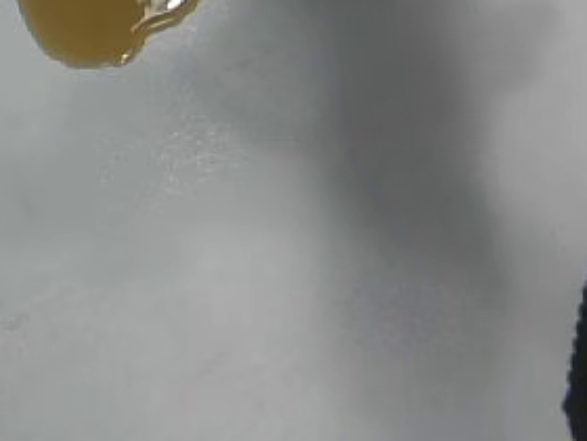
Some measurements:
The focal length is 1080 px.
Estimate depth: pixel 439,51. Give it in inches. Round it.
15 inches.

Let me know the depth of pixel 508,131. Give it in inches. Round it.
16 inches.

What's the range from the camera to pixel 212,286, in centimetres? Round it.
34 centimetres.

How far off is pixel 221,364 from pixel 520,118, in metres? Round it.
0.14 metres.

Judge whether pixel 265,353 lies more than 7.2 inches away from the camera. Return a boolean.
True

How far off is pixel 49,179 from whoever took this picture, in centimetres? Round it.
31 centimetres.

